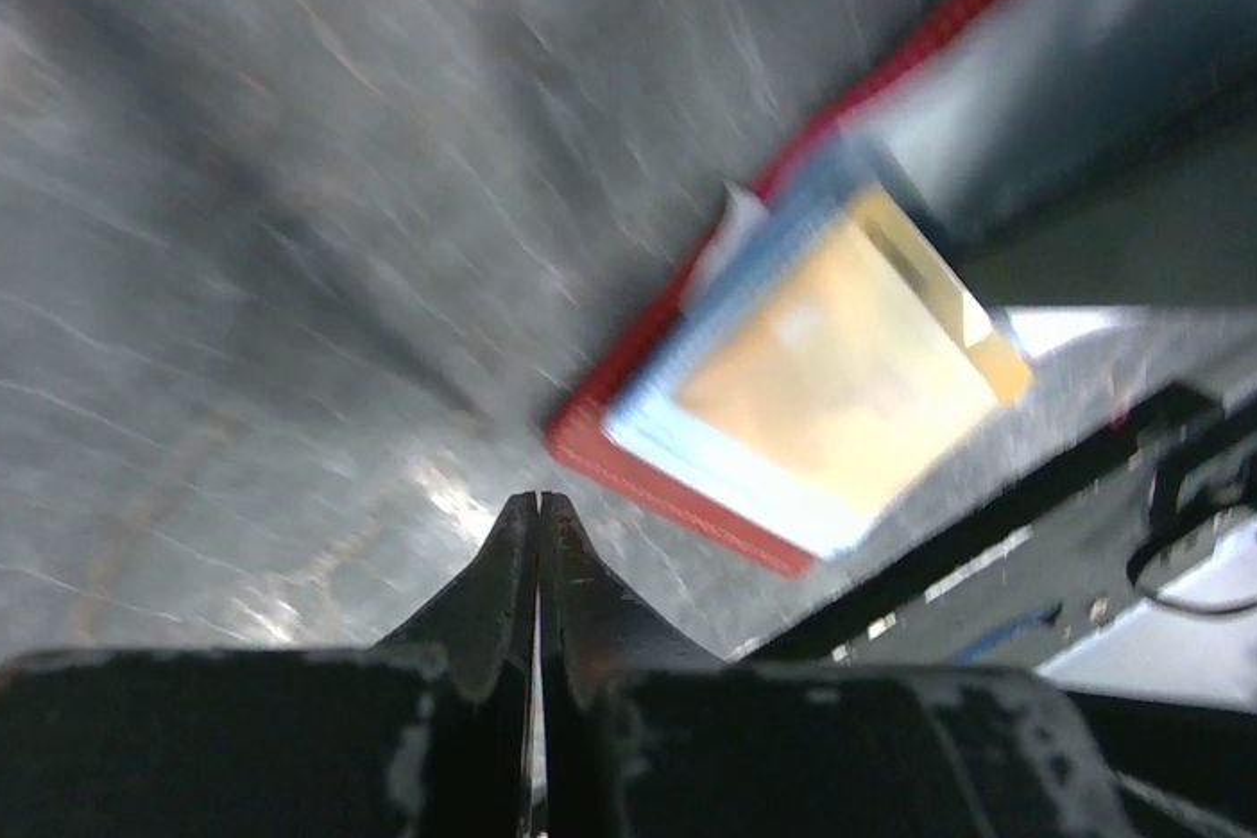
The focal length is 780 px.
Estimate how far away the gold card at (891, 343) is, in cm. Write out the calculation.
True size ≈ 5.3 cm
Opposite edges: (779, 465), (955, 276)
Size in the image = sqrt((955 - 779)^2 + (465 - 276)^2) = 258 px
Depth = focal length * true size / size in the image = 780 * 5.3 / 258 = 16.0 cm
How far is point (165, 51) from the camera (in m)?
0.102
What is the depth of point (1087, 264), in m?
0.146
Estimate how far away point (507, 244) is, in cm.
13.6
